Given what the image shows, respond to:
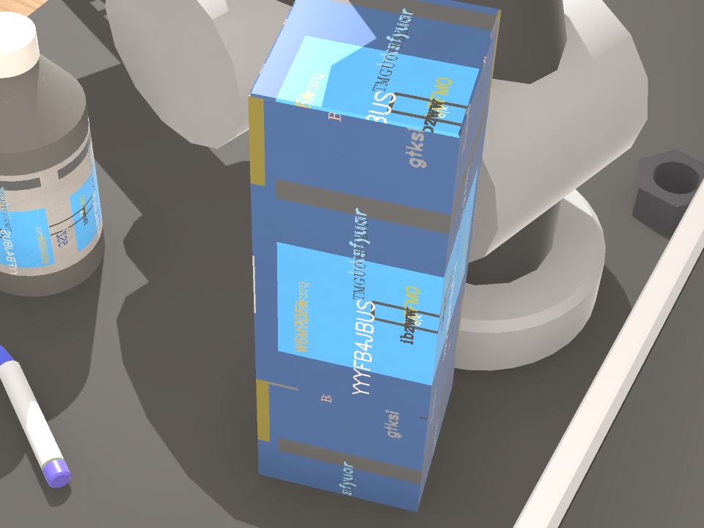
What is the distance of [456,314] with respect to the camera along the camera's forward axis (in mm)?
602

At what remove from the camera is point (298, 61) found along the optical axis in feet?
1.592

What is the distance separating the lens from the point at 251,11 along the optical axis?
613 millimetres

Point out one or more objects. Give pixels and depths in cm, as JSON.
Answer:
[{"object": "box", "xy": [364, 235], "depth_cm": 50.6}]

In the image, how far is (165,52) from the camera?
64.5 cm

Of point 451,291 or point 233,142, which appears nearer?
point 451,291

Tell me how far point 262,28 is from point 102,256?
16.4cm

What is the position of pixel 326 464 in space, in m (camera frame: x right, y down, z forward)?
(-0.011, 0.085, 0.611)

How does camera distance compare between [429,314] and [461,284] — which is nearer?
[429,314]

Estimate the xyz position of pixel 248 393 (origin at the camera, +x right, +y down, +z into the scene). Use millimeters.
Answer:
(-48, 60, 661)

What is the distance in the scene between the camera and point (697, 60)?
2.760ft

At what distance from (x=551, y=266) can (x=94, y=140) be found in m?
0.264

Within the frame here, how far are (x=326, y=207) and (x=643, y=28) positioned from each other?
0.422 m

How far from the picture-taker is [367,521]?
615 mm

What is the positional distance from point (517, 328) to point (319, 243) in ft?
0.545

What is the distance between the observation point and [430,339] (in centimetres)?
53.6

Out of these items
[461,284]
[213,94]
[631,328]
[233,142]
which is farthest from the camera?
[233,142]

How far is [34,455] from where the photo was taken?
634 mm
